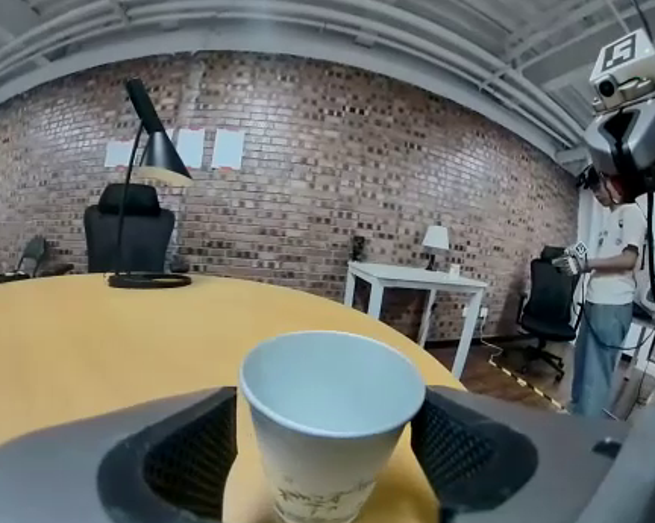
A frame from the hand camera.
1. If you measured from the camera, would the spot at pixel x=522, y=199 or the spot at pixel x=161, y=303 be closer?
The spot at pixel x=161, y=303
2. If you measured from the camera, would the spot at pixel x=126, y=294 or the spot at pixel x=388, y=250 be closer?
The spot at pixel x=126, y=294
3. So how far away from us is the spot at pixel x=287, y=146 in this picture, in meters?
1.54m
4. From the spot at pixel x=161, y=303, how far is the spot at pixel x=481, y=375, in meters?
2.09m
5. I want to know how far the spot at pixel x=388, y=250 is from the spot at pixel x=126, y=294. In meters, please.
1.67m
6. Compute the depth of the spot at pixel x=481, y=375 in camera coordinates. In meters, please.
1.50m
